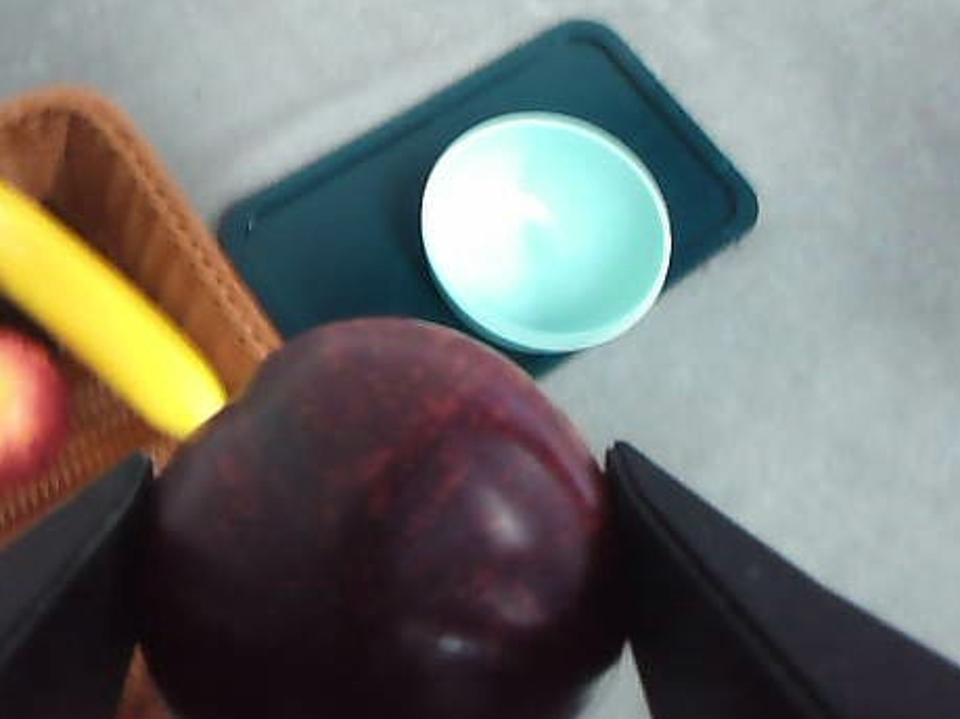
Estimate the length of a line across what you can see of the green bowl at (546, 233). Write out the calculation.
Real size ≈ 12.3 cm
Edges: (546, 111), (546, 354)
Size in pixels = 354 - 111 = 243 px
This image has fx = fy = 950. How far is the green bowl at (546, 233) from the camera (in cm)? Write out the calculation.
Distance from the camera = focal length * real size / size in pixels = 950 * 12.3 / 243 = 48.1 cm
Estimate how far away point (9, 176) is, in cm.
45.8
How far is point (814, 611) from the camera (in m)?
0.08
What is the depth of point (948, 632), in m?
0.46
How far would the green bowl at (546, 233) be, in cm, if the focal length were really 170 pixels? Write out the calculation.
Distance from the camera = focal length * real size / size in pixels = 170 * 12.3 / 243 = 8.6 cm
